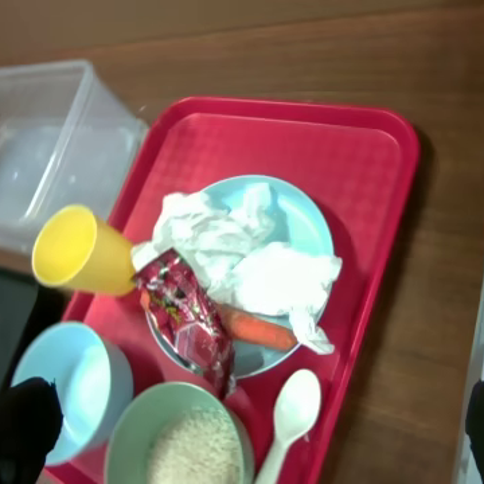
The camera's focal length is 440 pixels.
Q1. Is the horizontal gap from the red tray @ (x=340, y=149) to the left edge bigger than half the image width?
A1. yes

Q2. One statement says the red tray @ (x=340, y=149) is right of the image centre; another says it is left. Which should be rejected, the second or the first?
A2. the second

